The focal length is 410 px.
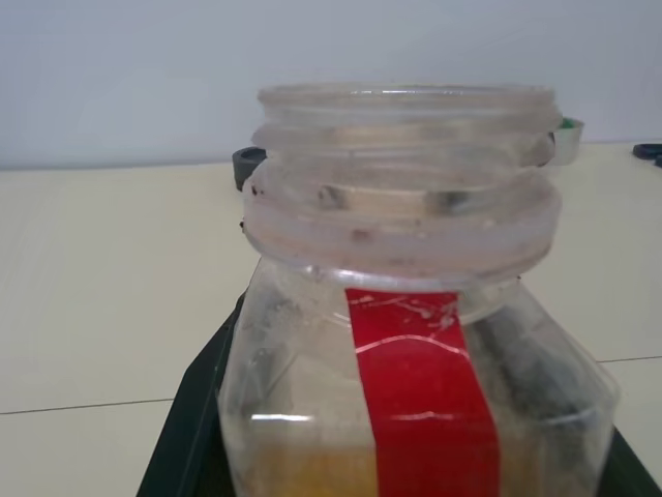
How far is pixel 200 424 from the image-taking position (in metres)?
0.064

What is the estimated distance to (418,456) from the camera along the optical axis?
0.066 m

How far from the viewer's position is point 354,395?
3.34 inches

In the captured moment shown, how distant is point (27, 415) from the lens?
0.211 metres

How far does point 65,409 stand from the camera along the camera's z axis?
21.4 cm

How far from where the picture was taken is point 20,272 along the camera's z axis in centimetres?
34.0

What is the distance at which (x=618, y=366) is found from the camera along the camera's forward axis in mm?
223

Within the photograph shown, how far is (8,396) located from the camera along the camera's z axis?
223 millimetres
